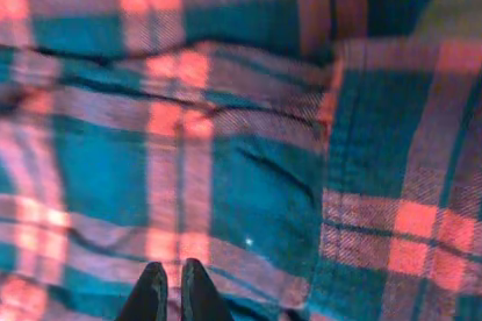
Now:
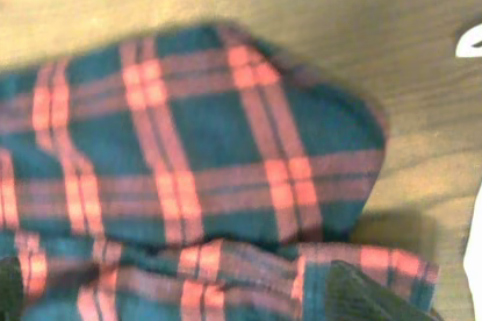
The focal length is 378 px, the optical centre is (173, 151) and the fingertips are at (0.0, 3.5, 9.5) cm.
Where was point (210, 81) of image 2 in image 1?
out of view
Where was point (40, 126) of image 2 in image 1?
out of view
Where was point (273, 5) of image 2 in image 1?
out of view
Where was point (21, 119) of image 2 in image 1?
out of view
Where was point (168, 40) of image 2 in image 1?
out of view
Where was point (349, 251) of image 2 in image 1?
[419, 47]
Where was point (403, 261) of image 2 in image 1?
out of view
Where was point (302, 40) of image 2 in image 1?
out of view
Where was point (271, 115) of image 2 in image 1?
out of view
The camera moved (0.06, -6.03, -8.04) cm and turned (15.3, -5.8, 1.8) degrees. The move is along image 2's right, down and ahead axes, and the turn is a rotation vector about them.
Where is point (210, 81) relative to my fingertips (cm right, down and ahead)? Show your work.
Same point in image 1: out of view, so can't triangulate
Estimated depth ≈ 24.9 cm
Right of the camera = (x − centre x) × depth ÷ focal length = (210 − 173) × 24.9 ÷ 378 = 2.4 cm
Down from the camera = (y − centre y) × depth ÷ focal length = (81 − 151) × 24.9 ÷ 378 = -4.6 cm
From the fingertips = (right, down, depth) − fingertips = (2.4, -4.6, 24.9) − (0.0, 3.5, 9.5) = (2.4, -8.1, 15.4) cm
Between the fingers? no
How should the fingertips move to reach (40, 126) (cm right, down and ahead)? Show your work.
Same point in image 1: out of view, so can't triangulate
Estimated depth ≈ 27.9 cm
Right of the camera = (x − centre x) × depth ÷ focal length = (40 − 173) × 27.9 ÷ 378 = -9.8 cm
Down from the camera = (y − centre y) × depth ÷ focal length = (126 − 151) × 27.9 ÷ 378 = -1.8 cm
From the fingertips = (right, down, depth) − fingertips = (-9.8, -1.8, 27.9) − (0.0, 3.5, 9.5) = (-9.8, -5.3, 18.4) cm
Between the fingers? no
